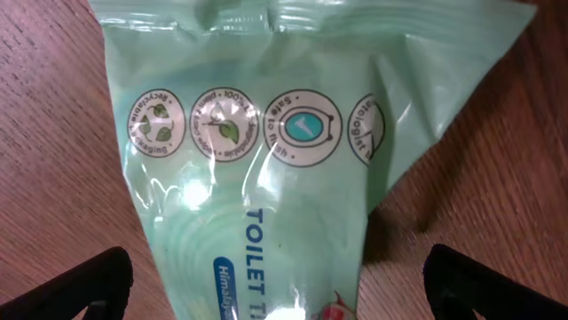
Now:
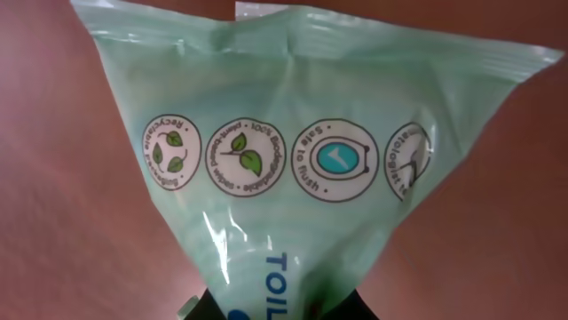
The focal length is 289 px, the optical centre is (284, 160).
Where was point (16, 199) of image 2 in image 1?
[49, 119]
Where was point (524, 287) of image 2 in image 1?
out of view
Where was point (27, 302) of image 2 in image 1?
[66, 264]
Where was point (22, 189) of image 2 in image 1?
[57, 105]
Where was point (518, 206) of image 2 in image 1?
out of view
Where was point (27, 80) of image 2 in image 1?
out of view
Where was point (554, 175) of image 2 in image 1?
out of view
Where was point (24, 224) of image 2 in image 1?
[60, 158]
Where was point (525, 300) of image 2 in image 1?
out of view
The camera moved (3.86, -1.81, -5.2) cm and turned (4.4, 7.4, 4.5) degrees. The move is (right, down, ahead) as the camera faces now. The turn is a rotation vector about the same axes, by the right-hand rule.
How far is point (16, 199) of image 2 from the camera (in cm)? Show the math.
Match in image 1: (49, 119)
Lens distortion: small
With the camera's turn undone = (49, 119) rotated by (-4.4, -7.4, -4.5) degrees = (-21, 160)
Shift in y = 160 − 199 = -39 px
Pixels from centre = 160 − 160 = 0 px
Depth = (focal length × move down − pixels from centre × move ahead) ÷ shift = (289 × (-1.81) − 0 × (-5.2)) ÷ (-39) = (-523.09 − 0) ÷ (-39) = -523.09 ÷ (-39) = 13.4 cm
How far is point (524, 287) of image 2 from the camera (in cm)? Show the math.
Match in image 1: out of view, so can't triangulate
Estimated depth ≈ 19.9 cm
